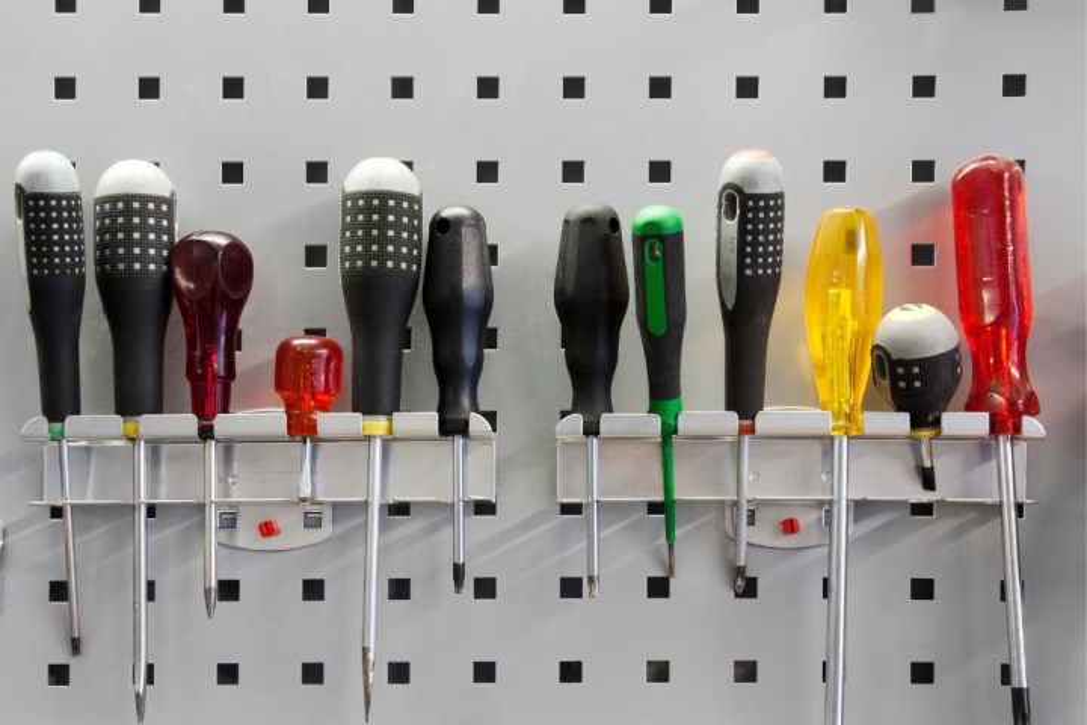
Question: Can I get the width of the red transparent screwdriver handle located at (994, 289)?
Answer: Roughly 2.9 cm.

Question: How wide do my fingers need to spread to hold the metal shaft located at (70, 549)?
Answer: Roughly 0.4 cm.

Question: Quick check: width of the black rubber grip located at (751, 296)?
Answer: Roughly 2.5 cm.

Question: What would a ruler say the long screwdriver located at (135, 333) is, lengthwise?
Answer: Roughly 24.6 cm.

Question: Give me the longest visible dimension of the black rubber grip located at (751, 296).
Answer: Roughly 9.7 cm.

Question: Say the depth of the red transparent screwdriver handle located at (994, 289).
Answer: Roughly 75.6 cm.

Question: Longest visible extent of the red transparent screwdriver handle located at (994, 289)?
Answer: Roughly 12.3 cm.

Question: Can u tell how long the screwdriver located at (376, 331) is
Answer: Roughly 24.3 cm.

